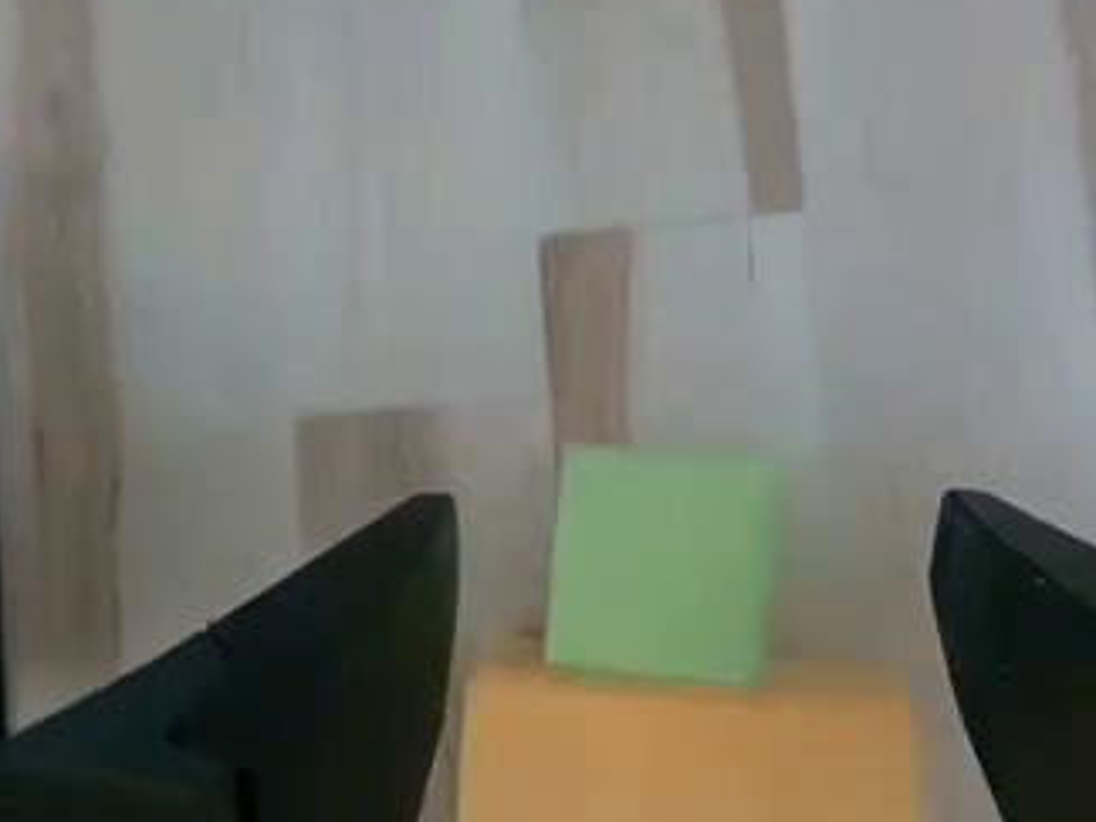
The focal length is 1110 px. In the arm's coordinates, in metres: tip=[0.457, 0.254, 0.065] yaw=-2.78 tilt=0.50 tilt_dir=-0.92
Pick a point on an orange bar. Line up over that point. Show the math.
Orange bar: pixel (701, 803)
Going straight down, the gripper lands at: (719, 531)
Offset right in the image ~ -0.002 m
Offset up in the image ~ -0.034 m
Image right, in the arm's axes = (cos(yaw), sin(yaw)) = (cos(-2.78), sin(-2.78)) = (-0.935, -0.354)
Image up, in the arm's axes = (-sin(yaw), cos(yaw)) = (0.354, -0.935)
Move = offset right * image right + offset up * image up = -0.002 * (-0.935, -0.354) + (-0.034) * (0.354, -0.935) = (-0.010, 0.032) m
Goal = tip + move = (0.457, 0.254) + (-0.010, 0.032) = (0.447, 0.286) m
Length of the move = sqrt((-0.010)**2 + 0.032**2) = 0.034 m
Lined up before the move (within 0.02 m)? 0.034 >= 0.02, so no
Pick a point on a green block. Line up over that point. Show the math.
Green block: pixel (664, 515)
Going straight down, the gripper lands at: (719, 531)
Offset right in the image ~ -0.007 m
Offset up in the image ~ 0.002 m
Image right, in the arm's axes = (cos(yaw), sin(yaw)) = (cos(-2.78), sin(-2.78)) = (-0.935, -0.354)
Image up, in the arm's axes = (-sin(yaw), cos(yaw)) = (0.354, -0.935)
Move = offset right * image right + offset up * image up = -0.007 * (-0.935, -0.354) + 0.002 * (0.354, -0.935) = (0.007, 0.001) m
Goal = tip + move = (0.457, 0.254) + (0.007, 0.001) = (0.464, 0.255) m
Length of the move = sqrt(0.007**2 + 0.001**2) = 0.007 m
Lined up before the move (within 0.02 m)? 0.007 < 0.02, so yes
